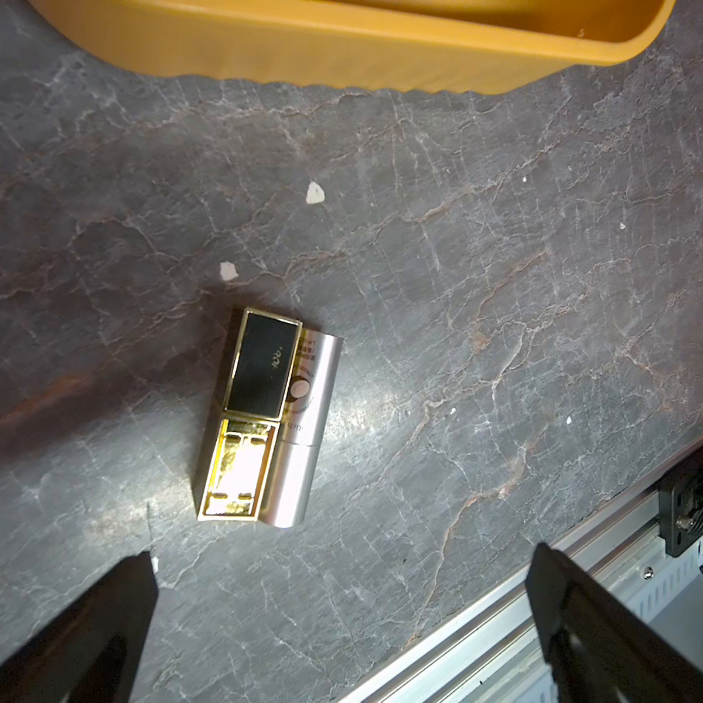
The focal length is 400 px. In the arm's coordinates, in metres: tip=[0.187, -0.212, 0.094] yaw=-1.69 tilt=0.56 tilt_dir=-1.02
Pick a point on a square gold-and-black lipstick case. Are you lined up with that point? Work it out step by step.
Square gold-and-black lipstick case: pixel (238, 445)
Where the gripper would land: (268, 466)
Offset right in the picture ~ -0.011 m
Offset up in the picture ~ 0.009 m
Picture right, in the arm's axes = (cos(yaw), sin(yaw)) = (cos(-1.69), sin(-1.69)) = (-0.119, -0.993)
Picture up, in the arm's axes = (-sin(yaw), cos(yaw)) = (0.993, -0.119)
Move = offset right * picture right + offset up * picture up = -0.011 * (-0.119, -0.993) + 0.009 * (0.993, -0.119) = (0.010, 0.010) m
Goal = tip + move = (0.187, -0.212) + (0.010, 0.010) = (0.197, -0.202) m
Length of the move = sqrt(0.010**2 + 0.010**2) = 0.014 m
Lined up (within 0.02 m)? 0.014 < 0.02, so yes
